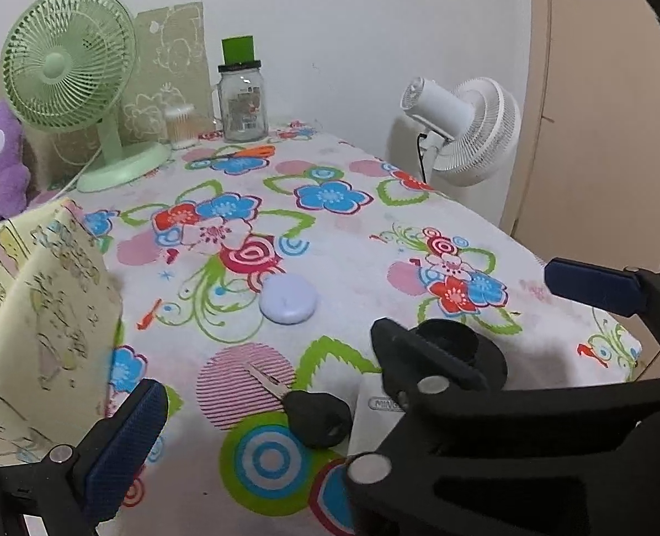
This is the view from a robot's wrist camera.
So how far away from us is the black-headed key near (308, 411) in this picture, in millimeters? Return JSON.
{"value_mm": 162}

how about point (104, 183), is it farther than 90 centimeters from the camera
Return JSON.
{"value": false}

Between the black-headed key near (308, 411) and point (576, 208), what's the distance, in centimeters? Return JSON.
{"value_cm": 118.5}

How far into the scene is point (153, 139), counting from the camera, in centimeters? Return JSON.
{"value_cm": 57.3}

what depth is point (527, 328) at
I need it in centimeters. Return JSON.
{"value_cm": 21.1}

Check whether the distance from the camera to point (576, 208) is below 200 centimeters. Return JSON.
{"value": true}

